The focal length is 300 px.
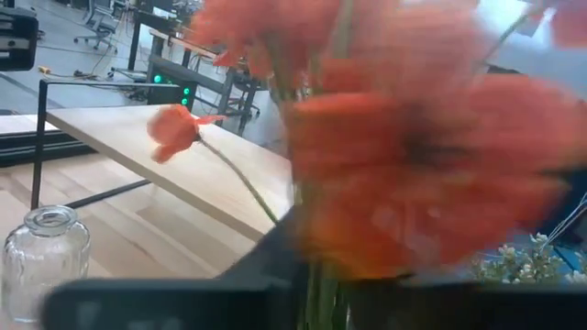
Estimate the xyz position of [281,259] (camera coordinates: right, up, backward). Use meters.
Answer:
(-0.002, -0.020, -0.062)

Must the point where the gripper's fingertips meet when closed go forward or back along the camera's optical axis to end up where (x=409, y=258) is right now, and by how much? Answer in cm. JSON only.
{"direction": "back", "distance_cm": 4.6}

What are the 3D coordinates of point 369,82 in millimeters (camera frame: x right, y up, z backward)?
(15, 16, -59)

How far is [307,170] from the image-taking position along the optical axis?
0.063 meters

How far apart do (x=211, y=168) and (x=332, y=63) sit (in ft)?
0.902

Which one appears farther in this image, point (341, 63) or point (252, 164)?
point (252, 164)

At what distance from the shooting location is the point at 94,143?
30.2 centimetres

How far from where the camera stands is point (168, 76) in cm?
314.2

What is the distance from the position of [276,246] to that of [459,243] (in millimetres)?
39

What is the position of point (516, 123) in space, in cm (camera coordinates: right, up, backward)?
(4.4, 0.8, -5.8)

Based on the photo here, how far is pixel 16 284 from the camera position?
0.793ft

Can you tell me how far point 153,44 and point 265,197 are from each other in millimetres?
3472

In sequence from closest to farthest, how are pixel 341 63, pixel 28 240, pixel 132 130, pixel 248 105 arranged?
1. pixel 341 63
2. pixel 28 240
3. pixel 132 130
4. pixel 248 105

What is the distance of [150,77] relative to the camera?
3163 mm

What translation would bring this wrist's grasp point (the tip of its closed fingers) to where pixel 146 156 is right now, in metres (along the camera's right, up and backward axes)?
(-0.159, 0.026, -0.191)

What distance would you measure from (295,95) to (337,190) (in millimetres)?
24

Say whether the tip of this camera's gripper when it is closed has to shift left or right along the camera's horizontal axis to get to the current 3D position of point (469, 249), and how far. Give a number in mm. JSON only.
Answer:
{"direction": "right", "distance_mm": 26}

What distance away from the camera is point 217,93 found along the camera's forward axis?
316.8 cm

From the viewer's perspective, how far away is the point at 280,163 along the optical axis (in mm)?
400

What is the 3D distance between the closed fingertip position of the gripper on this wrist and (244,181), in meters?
0.215

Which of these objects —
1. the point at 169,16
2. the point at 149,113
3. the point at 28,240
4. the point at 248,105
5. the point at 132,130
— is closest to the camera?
the point at 28,240

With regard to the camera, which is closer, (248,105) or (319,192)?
(319,192)

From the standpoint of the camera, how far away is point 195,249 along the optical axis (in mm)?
415

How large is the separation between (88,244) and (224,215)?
13.8 cm

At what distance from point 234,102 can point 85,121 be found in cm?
310.7

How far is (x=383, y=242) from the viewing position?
62 millimetres

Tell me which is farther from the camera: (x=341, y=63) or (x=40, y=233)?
(x=40, y=233)
